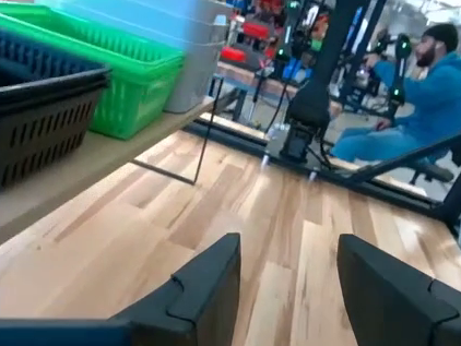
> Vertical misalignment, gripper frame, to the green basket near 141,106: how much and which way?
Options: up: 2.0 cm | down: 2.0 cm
up: 2.0 cm
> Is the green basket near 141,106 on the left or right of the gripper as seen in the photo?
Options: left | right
left
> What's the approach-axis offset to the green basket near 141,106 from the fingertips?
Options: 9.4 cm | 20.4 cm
20.4 cm
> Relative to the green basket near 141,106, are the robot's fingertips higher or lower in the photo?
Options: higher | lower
lower
